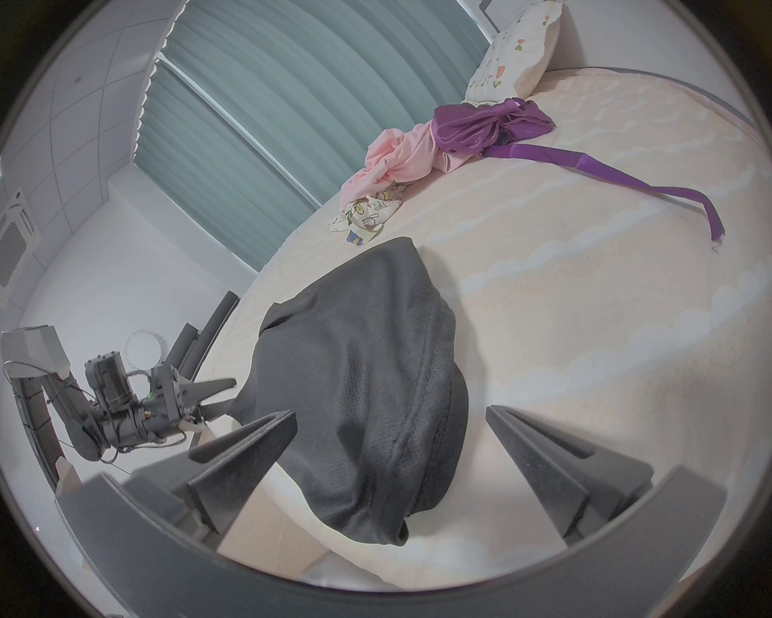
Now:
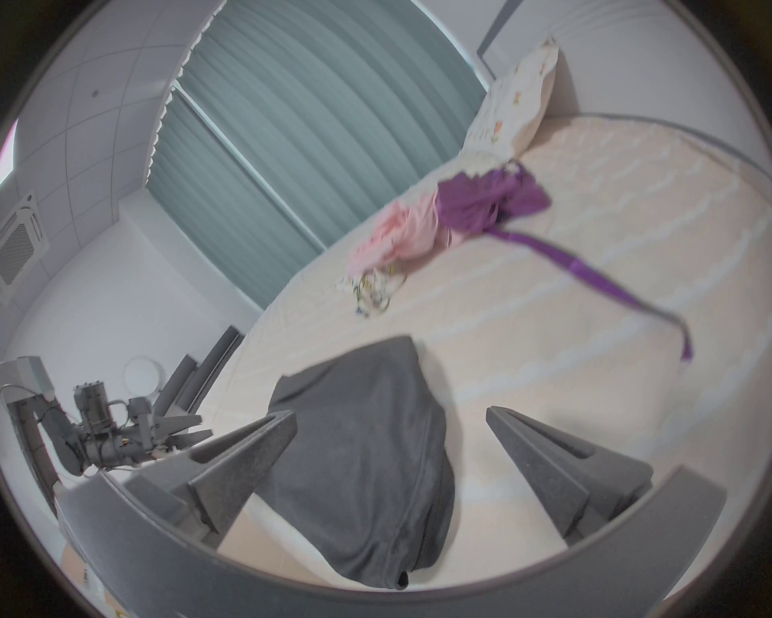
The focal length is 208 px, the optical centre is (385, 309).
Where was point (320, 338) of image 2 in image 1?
[313, 274]
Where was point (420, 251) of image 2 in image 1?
[416, 175]
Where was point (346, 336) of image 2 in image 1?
[339, 265]
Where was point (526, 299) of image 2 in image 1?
[532, 196]
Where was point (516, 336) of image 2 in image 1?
[524, 225]
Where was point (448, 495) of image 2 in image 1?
[457, 396]
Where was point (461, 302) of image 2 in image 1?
[461, 209]
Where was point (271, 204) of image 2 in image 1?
[264, 163]
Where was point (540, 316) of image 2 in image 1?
[549, 206]
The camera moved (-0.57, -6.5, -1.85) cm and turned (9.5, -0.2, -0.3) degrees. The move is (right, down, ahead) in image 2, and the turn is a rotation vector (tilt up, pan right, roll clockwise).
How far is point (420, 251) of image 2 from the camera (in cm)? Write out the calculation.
Match in image 1: (416, 175)
Lens distortion: too large to triangulate
Depth by eye ≈ 35.2 cm
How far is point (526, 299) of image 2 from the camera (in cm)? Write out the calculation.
Match in image 1: (532, 196)
Lens distortion: too large to triangulate
Depth by eye ≈ 18.1 cm
